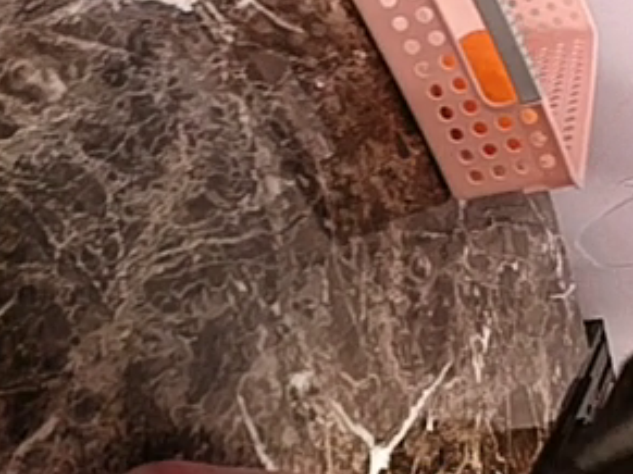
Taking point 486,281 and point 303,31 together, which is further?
point 486,281

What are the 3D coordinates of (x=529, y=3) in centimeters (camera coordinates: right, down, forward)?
(18.9, -20.7, 62.2)

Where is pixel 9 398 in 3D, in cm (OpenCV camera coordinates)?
(-8.2, 4.2, 18.5)

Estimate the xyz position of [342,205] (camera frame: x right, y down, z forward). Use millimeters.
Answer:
(12, -15, 351)

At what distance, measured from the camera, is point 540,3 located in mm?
620

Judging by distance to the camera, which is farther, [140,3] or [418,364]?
[418,364]

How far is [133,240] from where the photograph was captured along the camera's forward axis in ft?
0.778

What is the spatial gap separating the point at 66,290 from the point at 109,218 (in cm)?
3.1

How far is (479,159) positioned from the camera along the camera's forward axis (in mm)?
436

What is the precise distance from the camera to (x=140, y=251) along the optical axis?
0.238 m

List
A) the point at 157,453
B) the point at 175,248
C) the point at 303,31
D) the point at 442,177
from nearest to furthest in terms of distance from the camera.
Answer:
the point at 157,453 → the point at 175,248 → the point at 303,31 → the point at 442,177

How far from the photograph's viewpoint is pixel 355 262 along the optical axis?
0.350 metres

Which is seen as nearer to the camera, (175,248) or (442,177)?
(175,248)

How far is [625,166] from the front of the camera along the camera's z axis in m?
0.706

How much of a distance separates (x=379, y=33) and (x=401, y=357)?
181 mm

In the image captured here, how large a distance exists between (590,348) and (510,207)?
0.719 ft

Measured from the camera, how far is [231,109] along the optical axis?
0.297 m

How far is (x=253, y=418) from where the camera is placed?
26.5 cm

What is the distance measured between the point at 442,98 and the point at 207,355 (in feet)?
0.772

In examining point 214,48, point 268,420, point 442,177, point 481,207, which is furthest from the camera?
point 481,207

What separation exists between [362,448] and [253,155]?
13.6cm

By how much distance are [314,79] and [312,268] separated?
98 millimetres

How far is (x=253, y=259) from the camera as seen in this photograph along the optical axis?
0.940 ft
